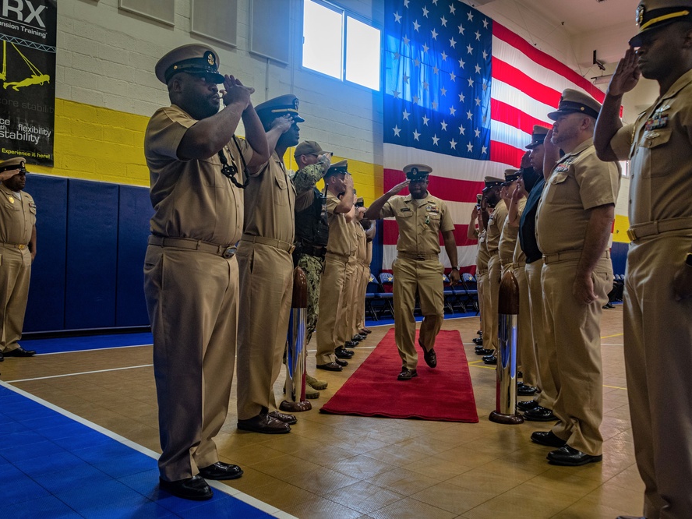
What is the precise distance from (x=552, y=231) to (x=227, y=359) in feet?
5.85

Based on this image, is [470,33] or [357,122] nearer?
[357,122]

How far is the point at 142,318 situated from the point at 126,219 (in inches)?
53.8

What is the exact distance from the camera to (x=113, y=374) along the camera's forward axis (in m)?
4.86

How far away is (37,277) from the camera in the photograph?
22.5 ft

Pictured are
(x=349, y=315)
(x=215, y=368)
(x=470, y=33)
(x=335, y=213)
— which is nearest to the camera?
(x=215, y=368)

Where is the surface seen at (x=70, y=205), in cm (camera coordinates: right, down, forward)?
(-342, -67, 704)

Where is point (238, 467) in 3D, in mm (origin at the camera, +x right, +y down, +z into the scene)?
(-490, 945, 2560)

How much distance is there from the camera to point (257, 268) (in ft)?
10.6

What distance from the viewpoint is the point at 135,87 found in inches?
301

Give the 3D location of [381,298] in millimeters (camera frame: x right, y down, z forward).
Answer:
(684, 757, 10743)

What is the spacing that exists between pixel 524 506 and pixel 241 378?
1.76 meters

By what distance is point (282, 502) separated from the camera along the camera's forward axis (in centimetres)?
223

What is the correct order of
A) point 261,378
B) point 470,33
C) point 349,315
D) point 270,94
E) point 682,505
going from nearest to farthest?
1. point 682,505
2. point 261,378
3. point 349,315
4. point 270,94
5. point 470,33

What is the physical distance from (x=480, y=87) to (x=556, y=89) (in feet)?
12.0

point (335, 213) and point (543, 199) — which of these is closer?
point (543, 199)

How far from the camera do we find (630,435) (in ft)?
10.6

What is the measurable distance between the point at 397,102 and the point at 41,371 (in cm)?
806

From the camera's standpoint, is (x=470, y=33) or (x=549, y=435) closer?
(x=549, y=435)

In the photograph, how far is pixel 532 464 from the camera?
271 centimetres

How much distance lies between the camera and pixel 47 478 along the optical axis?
2.50 meters

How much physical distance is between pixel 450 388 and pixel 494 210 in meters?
2.60

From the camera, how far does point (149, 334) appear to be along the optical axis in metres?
7.68
